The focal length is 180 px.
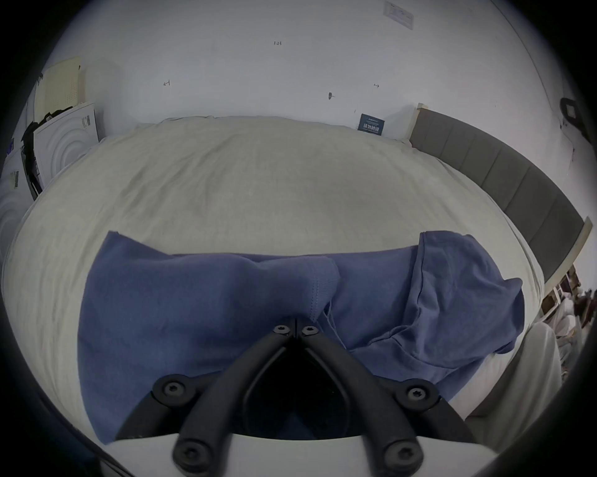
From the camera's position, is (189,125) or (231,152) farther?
(189,125)

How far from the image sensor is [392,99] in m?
0.789

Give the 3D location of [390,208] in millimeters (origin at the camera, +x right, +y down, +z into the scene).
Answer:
(143, -48, 251)

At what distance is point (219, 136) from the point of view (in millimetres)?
381

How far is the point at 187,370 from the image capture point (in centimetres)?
7.7

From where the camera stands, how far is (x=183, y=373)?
7.5 centimetres

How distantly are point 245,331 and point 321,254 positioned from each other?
0.317ft

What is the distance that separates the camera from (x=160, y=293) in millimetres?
89

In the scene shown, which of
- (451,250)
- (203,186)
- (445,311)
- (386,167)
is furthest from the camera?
(386,167)

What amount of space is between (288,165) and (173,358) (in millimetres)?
299

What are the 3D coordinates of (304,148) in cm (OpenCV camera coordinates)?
(1.4, -21.1, 37.3)

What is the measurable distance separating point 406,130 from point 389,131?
0.468 ft

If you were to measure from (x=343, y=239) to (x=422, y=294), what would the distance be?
0.098 m

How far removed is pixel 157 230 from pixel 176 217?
1.03 inches

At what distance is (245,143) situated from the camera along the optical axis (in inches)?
13.64

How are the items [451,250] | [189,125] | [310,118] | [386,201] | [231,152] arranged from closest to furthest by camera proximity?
[451,250] → [386,201] → [231,152] → [189,125] → [310,118]

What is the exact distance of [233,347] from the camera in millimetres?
94

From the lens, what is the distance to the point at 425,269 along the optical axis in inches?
5.67

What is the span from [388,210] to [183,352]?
29.3 centimetres

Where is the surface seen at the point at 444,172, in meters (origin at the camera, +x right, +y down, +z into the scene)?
(0.628, -0.291, 0.556)

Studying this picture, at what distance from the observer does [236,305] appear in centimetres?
10.1

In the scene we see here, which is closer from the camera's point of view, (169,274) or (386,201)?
(169,274)

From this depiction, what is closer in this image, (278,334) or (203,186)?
(278,334)
